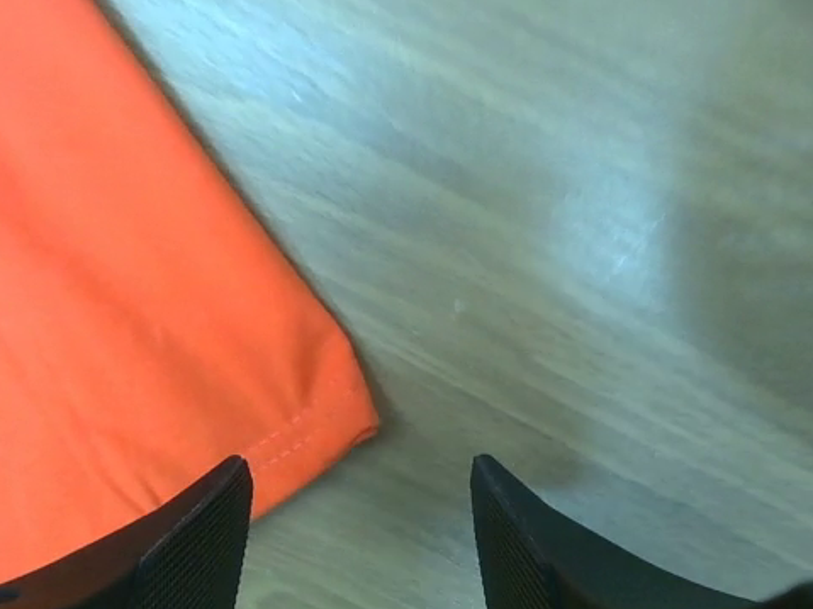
Question: is the fabric at (x=75, y=324) more right than the gripper fingers
Options: No | Yes
Answer: No

Question: What advance is still needed to bring the fingertips level with the fabric at (x=75, y=324)?
Options: 3.6 inches | 2.2 inches
Answer: 2.2 inches

